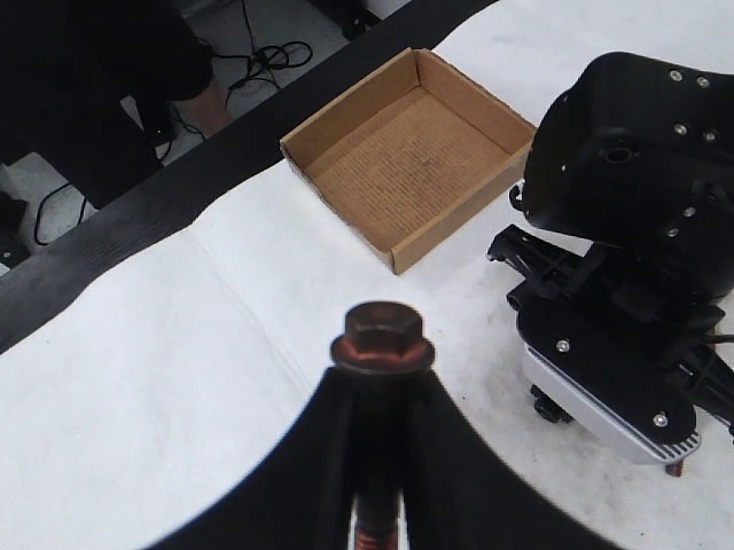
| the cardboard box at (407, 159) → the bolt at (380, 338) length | 40.9 centimeters |
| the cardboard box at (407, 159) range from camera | 50.0 centimeters |
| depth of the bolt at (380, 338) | 10.4 centimeters |
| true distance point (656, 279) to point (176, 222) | 40.0 centimeters |
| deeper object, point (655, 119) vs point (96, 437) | point (96, 437) |
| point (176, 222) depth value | 50.9 centimeters |
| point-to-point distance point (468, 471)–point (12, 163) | 174.7 centimeters |
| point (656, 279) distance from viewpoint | 23.8 centimeters |
